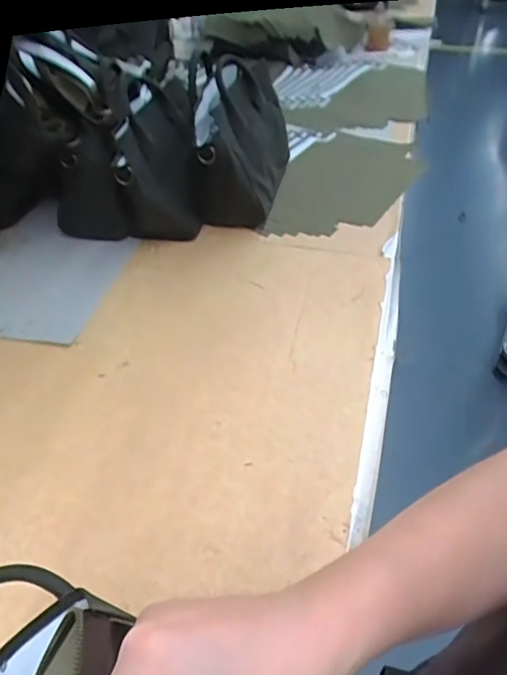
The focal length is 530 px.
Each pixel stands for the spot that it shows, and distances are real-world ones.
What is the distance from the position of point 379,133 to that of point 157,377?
711 millimetres

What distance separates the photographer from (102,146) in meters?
0.78

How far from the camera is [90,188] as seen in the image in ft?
2.62

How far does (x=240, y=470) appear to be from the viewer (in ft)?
1.98

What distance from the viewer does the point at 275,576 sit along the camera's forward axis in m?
0.53

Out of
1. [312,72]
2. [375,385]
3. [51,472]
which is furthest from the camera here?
[312,72]

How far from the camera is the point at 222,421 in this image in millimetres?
651

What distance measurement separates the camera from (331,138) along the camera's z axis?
112.6cm

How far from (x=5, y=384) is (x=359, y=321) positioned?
486mm

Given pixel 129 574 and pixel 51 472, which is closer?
pixel 129 574

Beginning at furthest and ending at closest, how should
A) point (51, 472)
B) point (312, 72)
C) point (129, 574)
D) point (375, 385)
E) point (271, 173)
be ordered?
point (312, 72) → point (271, 173) → point (375, 385) → point (51, 472) → point (129, 574)

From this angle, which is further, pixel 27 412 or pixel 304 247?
pixel 304 247

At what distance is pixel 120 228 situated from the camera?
0.86m

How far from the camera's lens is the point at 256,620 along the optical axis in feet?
0.71

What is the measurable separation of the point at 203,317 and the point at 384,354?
0.26m

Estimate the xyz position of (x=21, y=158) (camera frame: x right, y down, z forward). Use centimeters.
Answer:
(-34.7, -26.8, 79.7)

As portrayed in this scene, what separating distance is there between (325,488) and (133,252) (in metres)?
0.49

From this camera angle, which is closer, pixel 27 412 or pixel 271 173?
pixel 27 412

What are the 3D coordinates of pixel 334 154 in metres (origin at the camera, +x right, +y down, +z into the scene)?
(0.180, -0.408, 1.187)

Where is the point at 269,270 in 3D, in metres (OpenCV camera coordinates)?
(0.025, -0.104, 0.826)

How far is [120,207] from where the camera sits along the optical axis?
81.9 cm

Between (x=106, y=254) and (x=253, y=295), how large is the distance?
250 mm

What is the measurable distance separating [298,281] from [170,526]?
1.339ft
